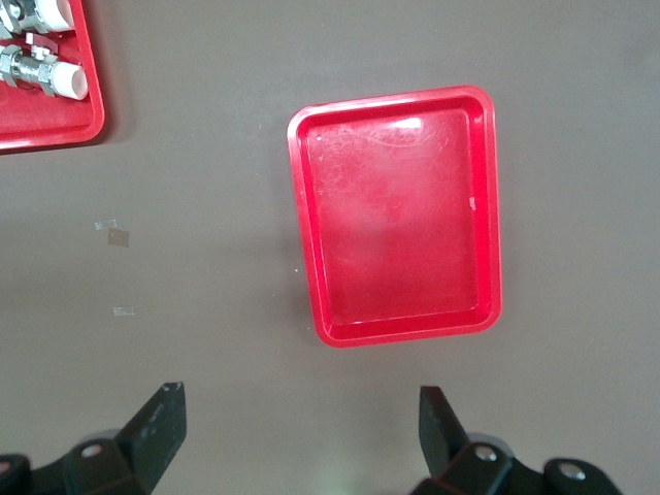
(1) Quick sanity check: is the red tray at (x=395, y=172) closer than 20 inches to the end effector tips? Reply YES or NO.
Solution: YES
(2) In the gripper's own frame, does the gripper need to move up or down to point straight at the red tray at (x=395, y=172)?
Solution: up
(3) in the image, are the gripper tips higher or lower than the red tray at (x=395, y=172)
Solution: lower
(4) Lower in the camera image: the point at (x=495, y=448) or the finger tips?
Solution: the point at (x=495, y=448)
